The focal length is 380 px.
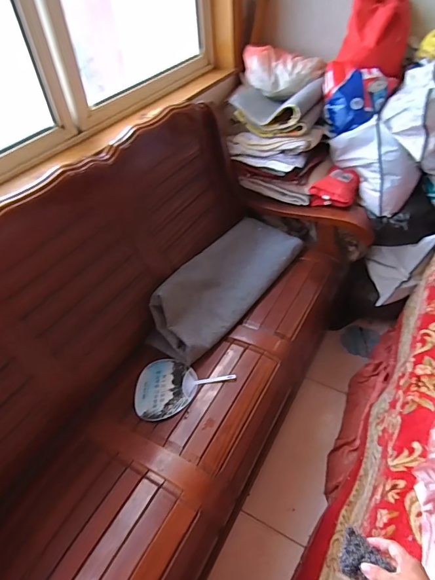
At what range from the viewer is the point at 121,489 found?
948 millimetres

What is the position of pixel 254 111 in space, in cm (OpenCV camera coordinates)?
(15.5, -74.7, 157.5)

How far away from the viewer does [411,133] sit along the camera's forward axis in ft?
4.01

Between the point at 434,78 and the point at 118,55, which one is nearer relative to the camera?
the point at 434,78

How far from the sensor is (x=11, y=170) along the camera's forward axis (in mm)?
1025

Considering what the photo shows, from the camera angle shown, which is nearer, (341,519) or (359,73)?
(341,519)

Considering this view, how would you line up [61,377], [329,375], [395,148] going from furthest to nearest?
1. [329,375]
2. [395,148]
3. [61,377]

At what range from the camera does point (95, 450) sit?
3.400 feet

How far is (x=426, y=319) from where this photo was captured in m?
1.15

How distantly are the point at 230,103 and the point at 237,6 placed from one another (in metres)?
0.33

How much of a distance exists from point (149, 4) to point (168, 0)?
9.3cm

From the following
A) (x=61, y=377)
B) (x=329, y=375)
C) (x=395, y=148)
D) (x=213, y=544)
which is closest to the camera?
(x=213, y=544)

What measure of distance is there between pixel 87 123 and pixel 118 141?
0.418 ft

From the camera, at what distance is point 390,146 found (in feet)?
4.23

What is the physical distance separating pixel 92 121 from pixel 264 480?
4.102ft

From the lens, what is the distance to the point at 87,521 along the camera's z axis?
35.54 inches

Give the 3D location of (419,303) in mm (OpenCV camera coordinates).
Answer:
(690, 46, 1286)

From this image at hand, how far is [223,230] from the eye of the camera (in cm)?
149.5

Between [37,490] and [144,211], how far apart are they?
82.9 cm

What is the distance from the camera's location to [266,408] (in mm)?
1113

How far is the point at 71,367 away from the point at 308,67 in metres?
1.37

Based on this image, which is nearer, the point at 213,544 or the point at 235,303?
the point at 213,544

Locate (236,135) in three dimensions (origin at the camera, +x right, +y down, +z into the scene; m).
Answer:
(0.078, -0.620, 1.513)
